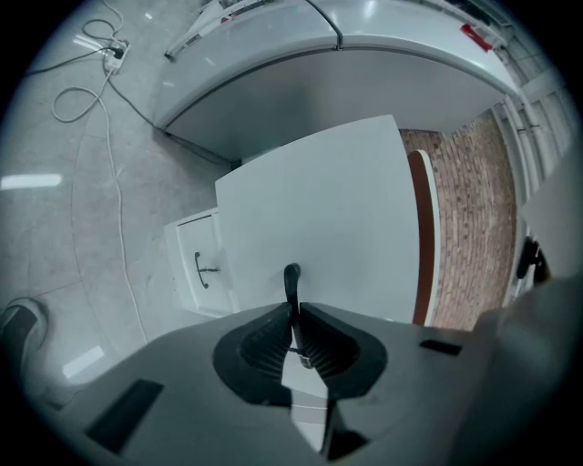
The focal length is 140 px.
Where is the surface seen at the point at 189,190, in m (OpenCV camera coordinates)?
(-0.453, -0.193, 0.497)

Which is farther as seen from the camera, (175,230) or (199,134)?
(199,134)

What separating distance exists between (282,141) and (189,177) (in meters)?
0.50

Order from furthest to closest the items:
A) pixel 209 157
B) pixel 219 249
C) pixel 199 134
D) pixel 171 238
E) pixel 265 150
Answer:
1. pixel 265 150
2. pixel 209 157
3. pixel 199 134
4. pixel 171 238
5. pixel 219 249

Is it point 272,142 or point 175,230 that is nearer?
point 175,230

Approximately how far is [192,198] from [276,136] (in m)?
0.50

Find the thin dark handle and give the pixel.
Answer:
(291, 278)

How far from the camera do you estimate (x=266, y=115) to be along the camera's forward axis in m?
0.44

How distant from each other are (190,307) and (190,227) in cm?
29.5

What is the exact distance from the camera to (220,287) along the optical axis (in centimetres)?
34.7

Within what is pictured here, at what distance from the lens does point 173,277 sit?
1.287 ft

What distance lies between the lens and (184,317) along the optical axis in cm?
39.6

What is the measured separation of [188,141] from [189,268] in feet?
1.80

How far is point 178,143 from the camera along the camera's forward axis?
42.3 cm

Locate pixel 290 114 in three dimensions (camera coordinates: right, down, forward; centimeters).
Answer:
(-1.4, -48.9, 44.9)

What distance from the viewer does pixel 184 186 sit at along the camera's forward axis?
475mm

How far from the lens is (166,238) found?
382mm

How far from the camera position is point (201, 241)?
0.34 meters
